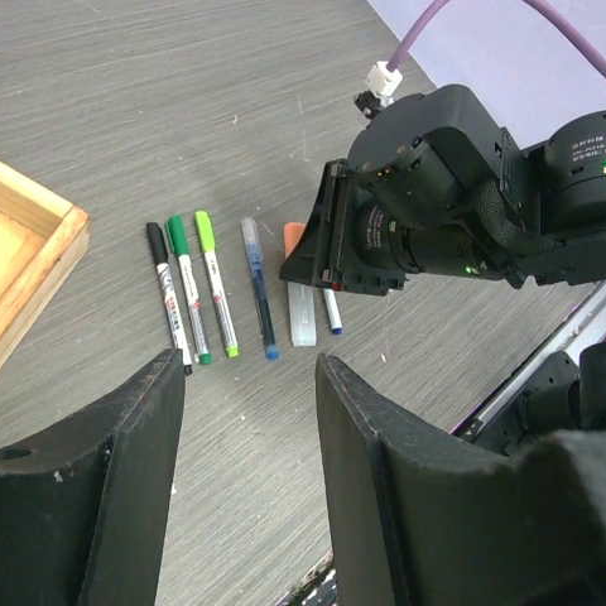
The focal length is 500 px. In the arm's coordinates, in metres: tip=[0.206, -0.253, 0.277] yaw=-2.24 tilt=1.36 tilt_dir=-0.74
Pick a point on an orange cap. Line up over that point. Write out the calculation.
Orange cap: pixel (293, 230)
Where the gripper would land: (132, 473)
Error right in the image ≈ 0.120 m
Error up in the image ≈ 0.225 m
Image right, in the arm's axes = (cos(yaw), sin(yaw)) = (cos(-2.24), sin(-2.24)) = (-0.620, -0.784)
Image up, in the arm's axes = (-sin(yaw), cos(yaw)) = (0.784, -0.620)
Move = error right × image right + error up × image up = 0.120 × (-0.620, -0.784) + 0.225 × (0.784, -0.620) = (0.102, -0.234) m
New position = tip + move = (0.206, -0.253) + (0.102, -0.234) = (0.308, -0.487) m
Distance to move = √(0.102² + (-0.234)²) = 0.255 m
Lined up before moving (within 0.02 m)? 0.255 ≥ 0.02, so no
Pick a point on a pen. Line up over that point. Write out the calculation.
Pen: pixel (155, 234)
Where the gripper would land: (132, 473)
Error right in the image ≈ -0.005 m (measured parallel to the ground, though from here the point appears right of the landing spot)
Error up in the image ≈ 0.201 m
Image right, in the arm's axes = (cos(yaw), sin(yaw)) = (cos(-2.24), sin(-2.24)) = (-0.620, -0.784)
Image up, in the arm's axes = (-sin(yaw), cos(yaw)) = (0.784, -0.620)
Move = error right × image right + error up × image up = -0.005 × (-0.620, -0.784) + 0.201 × (0.784, -0.620) = (0.161, -0.121) m
New position = tip + move = (0.206, -0.253) + (0.161, -0.121) = (0.367, -0.374) m
Distance to move = √(0.161² + (-0.121)²) = 0.201 m
Lined up before moving (within 0.02 m)? 0.201 ≥ 0.02, so no
